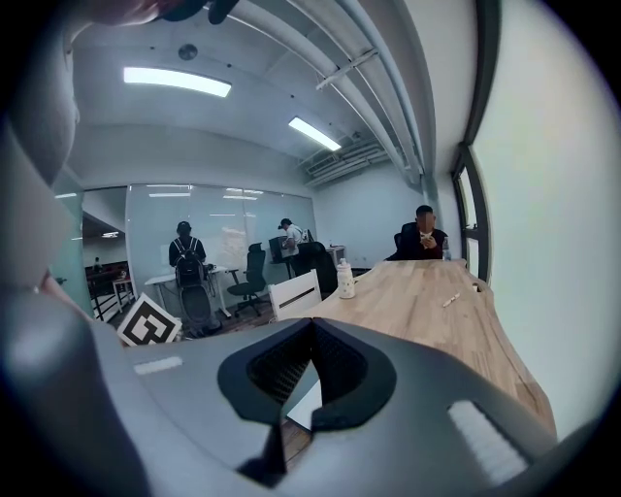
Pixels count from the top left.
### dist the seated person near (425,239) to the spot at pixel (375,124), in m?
1.12 m.

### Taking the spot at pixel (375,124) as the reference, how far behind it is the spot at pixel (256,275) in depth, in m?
1.36 m.

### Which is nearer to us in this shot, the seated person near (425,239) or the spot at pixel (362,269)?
The seated person near (425,239).

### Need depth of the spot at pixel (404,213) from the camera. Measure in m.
2.87 m.

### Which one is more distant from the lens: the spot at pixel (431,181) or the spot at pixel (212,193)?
The spot at pixel (212,193).

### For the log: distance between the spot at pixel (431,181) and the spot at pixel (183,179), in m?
4.40 m.

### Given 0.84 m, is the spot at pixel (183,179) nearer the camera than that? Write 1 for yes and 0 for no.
0

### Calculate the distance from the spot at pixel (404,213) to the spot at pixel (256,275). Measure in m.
3.24 m.

